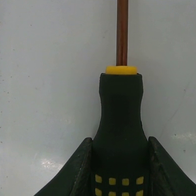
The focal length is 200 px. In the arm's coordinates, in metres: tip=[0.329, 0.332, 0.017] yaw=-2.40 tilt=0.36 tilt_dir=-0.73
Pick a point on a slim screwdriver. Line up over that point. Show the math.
Slim screwdriver: at (121, 121)
Spot straight below the gripper: (120, 148)
Offset right in the image: about 0.001 m
Offset up in the image: about 0.018 m
Image right, in the arm's axes = (cos(yaw), sin(yaw)) = (cos(-2.40), sin(-2.40)) = (-0.737, -0.675)
Image up, in the arm's axes = (-sin(yaw), cos(yaw)) = (0.675, -0.737)
Move = offset right * image right + offset up * image up = 0.001 * (-0.737, -0.675) + 0.018 * (0.675, -0.737) = (0.011, -0.014) m
New position = tip + move = (0.329, 0.332) + (0.011, -0.014) = (0.340, 0.318) m
Length of the move = sqrt(0.011^2 + (-0.014)^2) = 0.018 m
Lined up to begin with (within 0.02 m)? 0.018 < 0.02, so yes
